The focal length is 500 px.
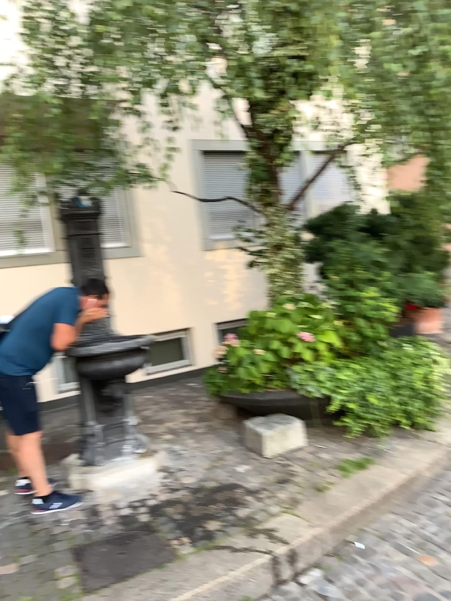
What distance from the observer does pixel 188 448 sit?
4.10 m

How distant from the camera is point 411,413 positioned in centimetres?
396

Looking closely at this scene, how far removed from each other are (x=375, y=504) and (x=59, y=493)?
2.12m

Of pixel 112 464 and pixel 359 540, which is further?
pixel 112 464

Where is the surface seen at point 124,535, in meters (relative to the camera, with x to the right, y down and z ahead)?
(-0.58, 1.35, 2.88)

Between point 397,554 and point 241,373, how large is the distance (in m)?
1.80

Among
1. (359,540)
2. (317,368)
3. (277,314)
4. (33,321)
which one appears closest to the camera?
(359,540)

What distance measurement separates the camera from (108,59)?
2320 millimetres

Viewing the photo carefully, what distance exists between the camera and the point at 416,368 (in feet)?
13.5

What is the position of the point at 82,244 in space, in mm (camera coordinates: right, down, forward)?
(-1081, -410, 3766)

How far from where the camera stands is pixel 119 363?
11.0ft

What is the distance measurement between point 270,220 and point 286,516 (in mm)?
2799

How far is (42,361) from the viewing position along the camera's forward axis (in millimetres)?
3227

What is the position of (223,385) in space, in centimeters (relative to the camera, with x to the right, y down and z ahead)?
(-3, 76, 443)

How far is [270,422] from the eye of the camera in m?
3.92

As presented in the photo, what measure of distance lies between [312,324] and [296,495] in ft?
4.46

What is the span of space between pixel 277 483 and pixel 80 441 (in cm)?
163

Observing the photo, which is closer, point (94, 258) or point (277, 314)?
point (94, 258)

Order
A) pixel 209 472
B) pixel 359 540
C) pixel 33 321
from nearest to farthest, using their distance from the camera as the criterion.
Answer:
pixel 359 540, pixel 33 321, pixel 209 472

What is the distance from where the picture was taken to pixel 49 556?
2.74 m

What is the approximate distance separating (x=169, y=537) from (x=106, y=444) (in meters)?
1.21

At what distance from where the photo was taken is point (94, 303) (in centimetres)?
343

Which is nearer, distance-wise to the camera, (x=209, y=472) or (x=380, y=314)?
(x=209, y=472)
